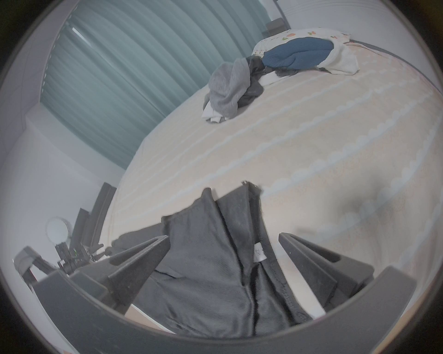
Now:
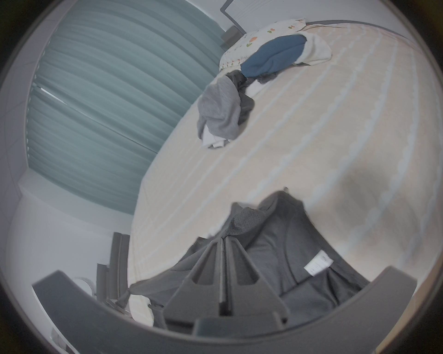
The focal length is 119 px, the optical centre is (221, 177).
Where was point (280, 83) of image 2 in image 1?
[294, 80]
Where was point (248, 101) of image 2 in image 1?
[257, 88]
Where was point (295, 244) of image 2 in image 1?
[236, 226]
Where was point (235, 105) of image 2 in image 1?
[241, 87]
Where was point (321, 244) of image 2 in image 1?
[261, 236]
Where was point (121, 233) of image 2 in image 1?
[111, 185]
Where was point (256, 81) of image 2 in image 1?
[274, 72]
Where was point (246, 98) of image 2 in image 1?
[257, 84]
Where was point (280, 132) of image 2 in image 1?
[271, 122]
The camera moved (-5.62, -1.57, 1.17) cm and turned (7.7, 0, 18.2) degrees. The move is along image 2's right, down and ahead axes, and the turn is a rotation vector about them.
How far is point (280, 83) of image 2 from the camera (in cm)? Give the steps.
In image 1: (294, 80)
Lens distortion: too large to triangulate
Depth by eye ≈ 27.8 cm
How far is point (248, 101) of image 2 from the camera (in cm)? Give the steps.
In image 1: (257, 88)
Lens distortion: too large to triangulate
Depth by eye ≈ 32.2 cm
